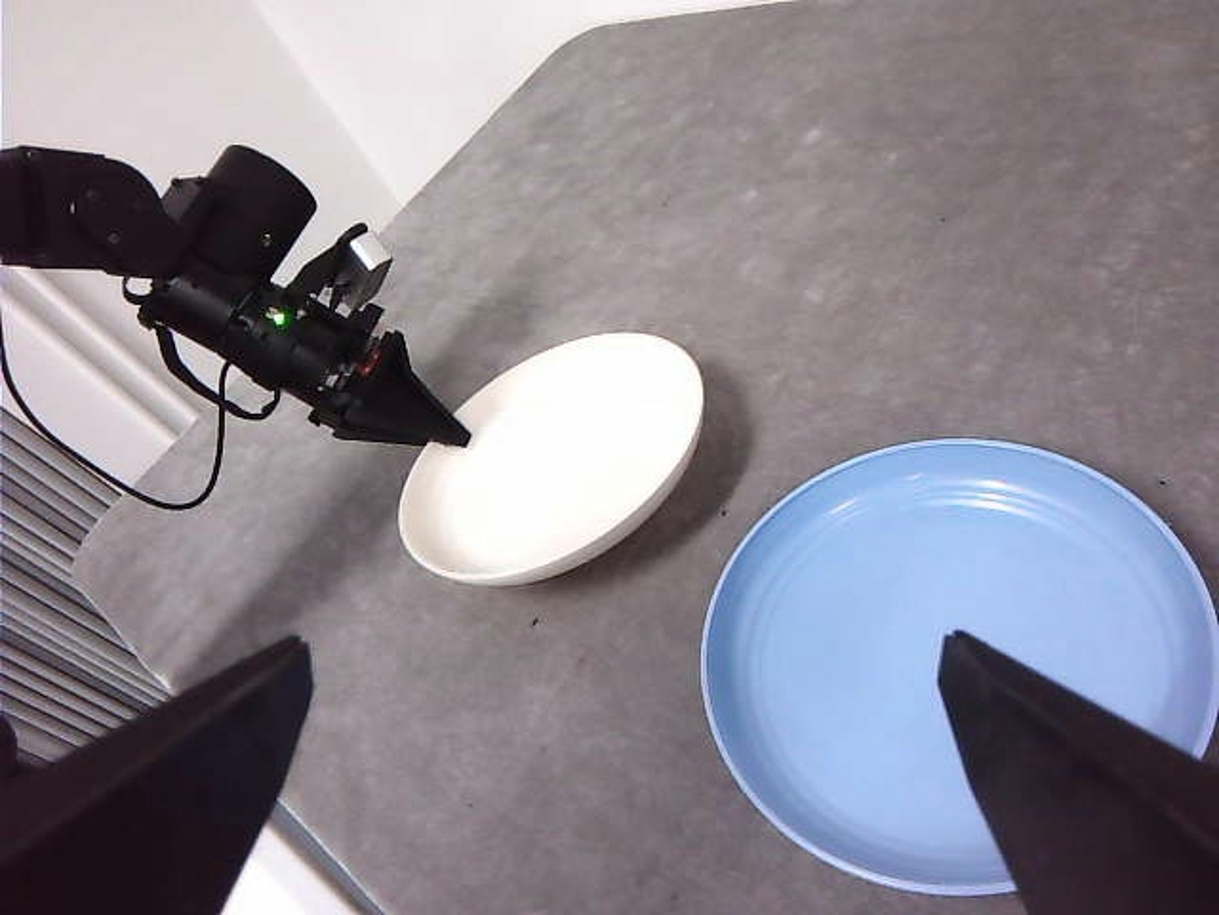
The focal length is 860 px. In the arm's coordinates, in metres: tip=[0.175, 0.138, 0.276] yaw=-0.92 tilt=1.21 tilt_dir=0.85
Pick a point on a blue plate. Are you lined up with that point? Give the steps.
Blue plate: at (877, 649)
Going straight down, the gripper lands: below the image
Error right in the image ≈ 0.001 m
Error up in the image ≈ 0.144 m
Image right, in the arm's axes = (cos(yaw), sin(yaw)) = (cos(-0.92), sin(-0.92)) = (0.606, -0.796)
Image up, in the arm's axes = (-sin(yaw), cos(yaw)) = (0.796, 0.606)
Move = error right × image right + error up × image up = 0.001 × (0.606, -0.796) + 0.144 × (0.796, 0.606) = (0.115, 0.086) m
Goal = tip + move = (0.175, 0.138) + (0.115, 0.086) = (0.290, 0.224) m
Length of the move = √(0.115² + 0.086²) = 0.144 m
Lined up (within 0.02 m)? 0.144 ≥ 0.02, so no
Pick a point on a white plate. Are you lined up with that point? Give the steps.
White plate: at (553, 469)
Going straight down, the gripper lands: below the image
Error right in the image ≈ -0.162 m
Error up in the image ≈ 0.303 m
Image right, in the arm's axes = (cos(yaw), sin(yaw)) = (cos(-0.92), sin(-0.92)) = (0.606, -0.796)
Image up, in the arm's axes = (-sin(yaw), cos(yaw)) = (0.796, 0.606)
Move = error right × image right + error up × image up = -0.162 × (0.606, -0.796) + 0.303 × (0.796, 0.606) = (0.143, 0.313) m
Goal = tip + move = (0.175, 0.138) + (0.143, 0.313) = (0.318, 0.451) m
Length of the move = √(0.143² + 0.313²) = 0.344 m
Lined up (within 0.02 m)? 0.344 ≥ 0.02, so no
